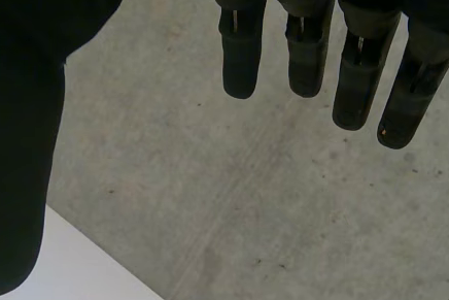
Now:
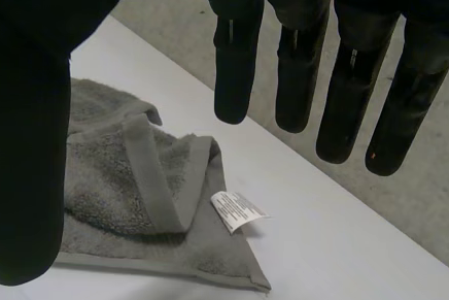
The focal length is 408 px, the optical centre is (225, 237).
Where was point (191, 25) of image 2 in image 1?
[99, 201]
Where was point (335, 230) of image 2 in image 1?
out of view
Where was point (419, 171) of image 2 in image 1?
out of view
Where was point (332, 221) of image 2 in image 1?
out of view
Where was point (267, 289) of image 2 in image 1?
out of view
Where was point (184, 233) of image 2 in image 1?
out of view
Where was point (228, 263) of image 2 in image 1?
out of view
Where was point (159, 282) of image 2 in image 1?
out of view
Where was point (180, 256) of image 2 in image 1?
out of view
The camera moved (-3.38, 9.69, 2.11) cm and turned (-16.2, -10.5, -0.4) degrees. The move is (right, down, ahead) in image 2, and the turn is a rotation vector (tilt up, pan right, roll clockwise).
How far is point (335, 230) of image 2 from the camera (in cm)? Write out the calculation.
Match in image 1: out of view, so can't triangulate
Depth by eye ≈ 48.2 cm
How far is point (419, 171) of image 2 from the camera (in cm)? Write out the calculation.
Match in image 1: out of view, so can't triangulate
Depth by eye ≈ 59.0 cm
